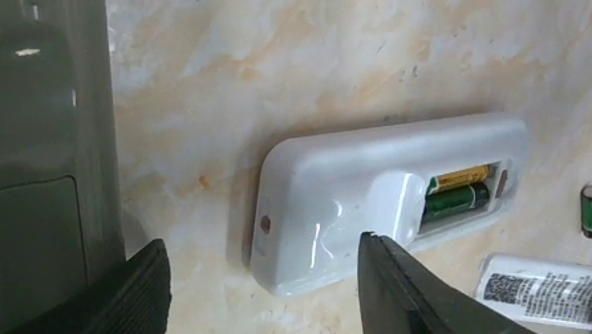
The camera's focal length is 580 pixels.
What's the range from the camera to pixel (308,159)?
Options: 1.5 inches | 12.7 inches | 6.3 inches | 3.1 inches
6.3 inches
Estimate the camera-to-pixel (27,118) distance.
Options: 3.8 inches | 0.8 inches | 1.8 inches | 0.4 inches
3.8 inches
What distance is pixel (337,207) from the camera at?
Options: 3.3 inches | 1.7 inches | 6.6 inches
6.6 inches
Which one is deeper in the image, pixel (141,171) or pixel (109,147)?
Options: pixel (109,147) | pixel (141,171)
pixel (141,171)
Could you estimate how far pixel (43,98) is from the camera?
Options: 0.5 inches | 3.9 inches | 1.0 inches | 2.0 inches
3.9 inches
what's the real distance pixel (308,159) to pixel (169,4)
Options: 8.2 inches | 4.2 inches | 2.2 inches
2.2 inches
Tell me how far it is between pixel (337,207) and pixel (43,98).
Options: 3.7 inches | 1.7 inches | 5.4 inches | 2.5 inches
3.7 inches
